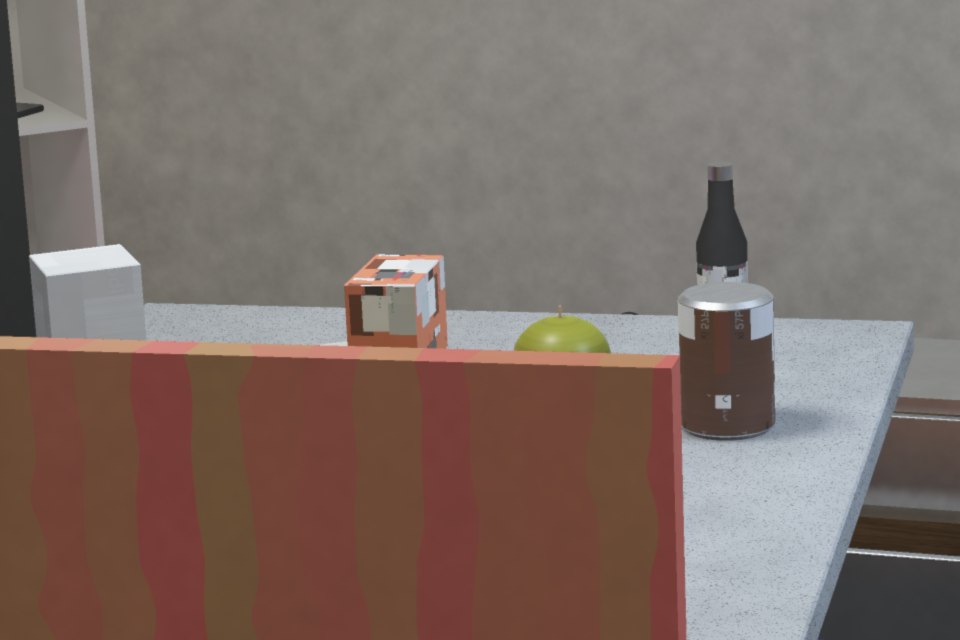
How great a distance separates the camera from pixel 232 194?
4557 millimetres

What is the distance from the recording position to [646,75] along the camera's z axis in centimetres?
424.9

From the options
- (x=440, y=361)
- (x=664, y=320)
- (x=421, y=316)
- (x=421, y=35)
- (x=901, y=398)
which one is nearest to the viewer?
(x=440, y=361)

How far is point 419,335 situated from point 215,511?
761 mm

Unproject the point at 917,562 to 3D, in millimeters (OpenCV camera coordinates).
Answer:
(477, 264, 2876)

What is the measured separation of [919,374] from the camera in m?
3.028

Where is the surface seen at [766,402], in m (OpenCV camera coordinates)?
(0.222, 0.064, 2.047)

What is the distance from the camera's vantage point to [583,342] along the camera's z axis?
2105mm

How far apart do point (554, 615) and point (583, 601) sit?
1.5cm

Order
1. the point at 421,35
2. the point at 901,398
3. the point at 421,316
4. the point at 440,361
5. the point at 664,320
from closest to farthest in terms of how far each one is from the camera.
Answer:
the point at 440,361 < the point at 421,316 < the point at 664,320 < the point at 901,398 < the point at 421,35

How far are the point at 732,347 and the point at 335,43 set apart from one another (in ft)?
8.144

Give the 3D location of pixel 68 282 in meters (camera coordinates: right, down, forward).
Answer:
(-0.290, -0.026, 1.863)

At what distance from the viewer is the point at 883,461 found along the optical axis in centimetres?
296.2

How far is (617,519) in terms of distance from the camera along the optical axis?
45.17 inches

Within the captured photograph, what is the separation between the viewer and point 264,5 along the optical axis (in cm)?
444.2

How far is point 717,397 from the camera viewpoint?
2.034 metres

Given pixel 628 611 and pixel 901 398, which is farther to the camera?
pixel 901 398

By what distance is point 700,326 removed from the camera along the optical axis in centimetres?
202.5

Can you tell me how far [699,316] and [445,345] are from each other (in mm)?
196

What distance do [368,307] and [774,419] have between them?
0.346 m

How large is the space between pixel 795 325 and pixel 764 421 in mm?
322
